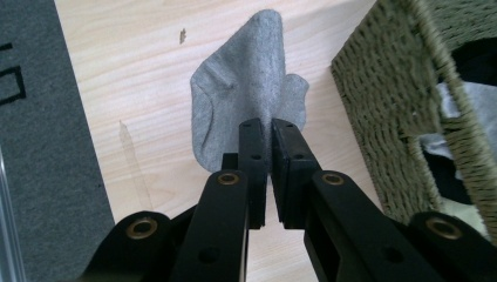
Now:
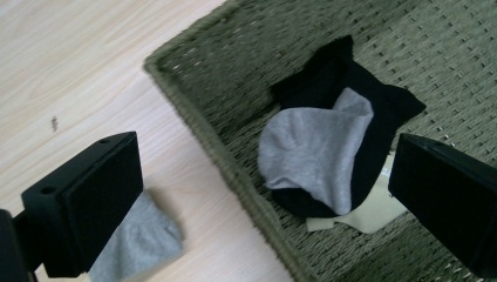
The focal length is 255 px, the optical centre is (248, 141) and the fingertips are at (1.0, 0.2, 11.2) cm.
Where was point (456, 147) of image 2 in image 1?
out of view
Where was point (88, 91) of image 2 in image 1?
[225, 14]
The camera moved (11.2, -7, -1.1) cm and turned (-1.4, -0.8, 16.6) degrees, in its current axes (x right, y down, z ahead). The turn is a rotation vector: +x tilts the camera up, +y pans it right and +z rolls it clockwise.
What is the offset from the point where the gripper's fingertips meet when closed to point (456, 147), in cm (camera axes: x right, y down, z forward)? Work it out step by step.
Same point in image 1: out of view, so can't triangulate
Depth by eye ≈ 24.8 cm
Right of the camera ≈ 20.4 cm
Down from the camera ≈ 0.6 cm
From the fingertips = (right, down, depth) − fingertips = (20.4, 0.6, 24.8) − (1.0, 0.2, 11.2) = (19.4, 0.4, 13.6) cm
Between the fingers? no
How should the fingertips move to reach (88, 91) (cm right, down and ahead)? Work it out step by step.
Same point in image 1: (225, 14)
Lens distortion: small
Corrected for the turn = (225, 14) rotated by (1.4, 0.8, -16.6) degrees = (192, 18)
Shift in x = 192 − 88 = 104 px
Pixels from centre = 192 − 248 = -56 px
Depth = (focal length × move right − pixels from centre × move ahead) ÷ shift = (255 × 11.2 − (-56) × (-1.1)) ÷ 104 = (2856 − 61.6) ÷ 104 = 2794.4 ÷ 104 = 26.9 cm
Right of the camera = (x − centre x) × depth ÷ focal length = (88 − 248) × 26.9 ÷ 255 = -16.9 cm
Down from the camera = (y − centre y) × depth ÷ focal length = (91 − 141) × 26.9 ÷ 255 = -5.3 cm
From the fingertips = (right, down, depth) − fingertips = (-16.9, -5.3, 26.9) − (1.0, 0.2, 11.2) = (-17.9, -5.5, 15.7) cm
Between the fingers? no
